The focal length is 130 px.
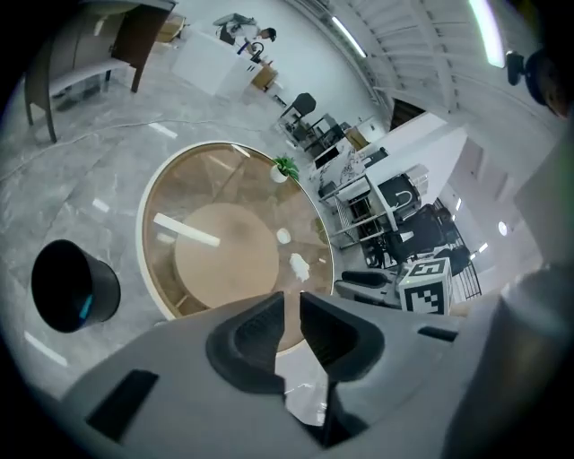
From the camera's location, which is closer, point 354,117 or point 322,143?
point 322,143

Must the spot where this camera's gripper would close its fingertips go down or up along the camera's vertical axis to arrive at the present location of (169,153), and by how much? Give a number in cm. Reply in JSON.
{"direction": "up", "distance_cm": 48.2}

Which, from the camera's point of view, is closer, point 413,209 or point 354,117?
point 413,209

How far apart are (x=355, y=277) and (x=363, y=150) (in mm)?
2872

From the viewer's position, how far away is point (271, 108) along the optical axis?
236.4cm

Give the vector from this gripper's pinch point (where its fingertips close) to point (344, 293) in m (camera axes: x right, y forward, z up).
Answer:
(0.094, 0.109, -0.068)

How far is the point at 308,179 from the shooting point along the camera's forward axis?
1954mm

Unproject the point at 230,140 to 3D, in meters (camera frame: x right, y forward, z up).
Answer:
(-0.512, 1.021, 0.765)

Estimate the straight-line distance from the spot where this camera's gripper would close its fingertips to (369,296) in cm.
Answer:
15.7

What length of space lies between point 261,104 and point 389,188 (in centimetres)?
272.1

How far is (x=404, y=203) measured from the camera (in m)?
1.328

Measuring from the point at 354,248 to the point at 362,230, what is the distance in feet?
0.987

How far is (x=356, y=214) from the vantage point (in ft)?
6.443

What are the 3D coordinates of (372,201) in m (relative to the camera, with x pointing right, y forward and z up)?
(0.966, 1.388, 0.293)

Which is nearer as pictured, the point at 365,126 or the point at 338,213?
the point at 338,213

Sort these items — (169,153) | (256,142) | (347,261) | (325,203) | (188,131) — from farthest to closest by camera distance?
(325,203), (347,261), (256,142), (188,131), (169,153)

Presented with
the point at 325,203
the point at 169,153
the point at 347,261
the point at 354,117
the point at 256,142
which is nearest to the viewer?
the point at 169,153

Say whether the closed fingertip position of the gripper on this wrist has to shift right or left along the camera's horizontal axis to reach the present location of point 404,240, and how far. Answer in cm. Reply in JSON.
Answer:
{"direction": "right", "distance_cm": 136.1}

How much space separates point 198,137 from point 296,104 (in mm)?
2408

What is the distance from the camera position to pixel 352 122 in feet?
11.890

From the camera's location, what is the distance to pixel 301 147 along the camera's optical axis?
8.186 feet

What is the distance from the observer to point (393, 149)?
6.656ft

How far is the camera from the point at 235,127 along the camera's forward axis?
44.98 inches

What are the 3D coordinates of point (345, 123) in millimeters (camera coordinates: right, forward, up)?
(1493, 2847, 2693)

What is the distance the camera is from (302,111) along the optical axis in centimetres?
225.4

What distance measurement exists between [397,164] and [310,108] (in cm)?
197.3

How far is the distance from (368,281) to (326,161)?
198.1cm
